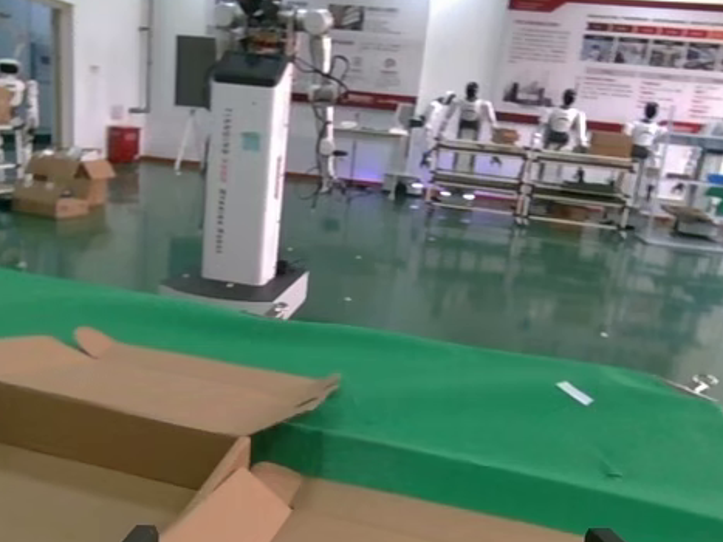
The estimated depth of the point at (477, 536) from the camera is 44 centimetres.
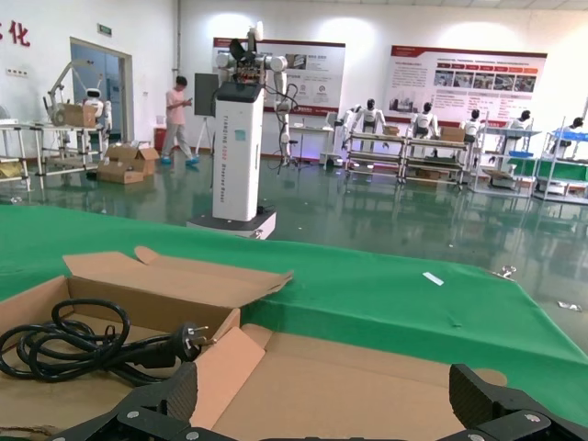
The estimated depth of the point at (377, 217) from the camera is 395 centimetres.
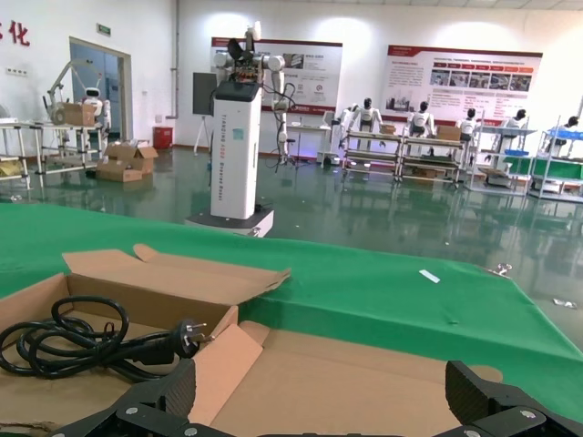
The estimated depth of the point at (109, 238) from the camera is 76 centimetres.
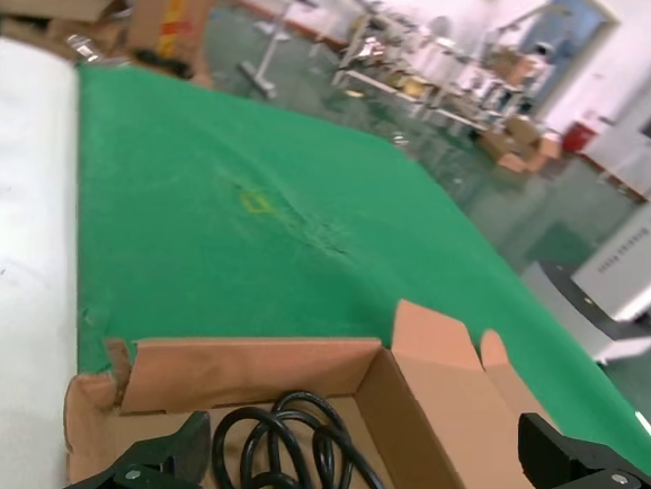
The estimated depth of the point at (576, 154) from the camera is 607 centimetres.
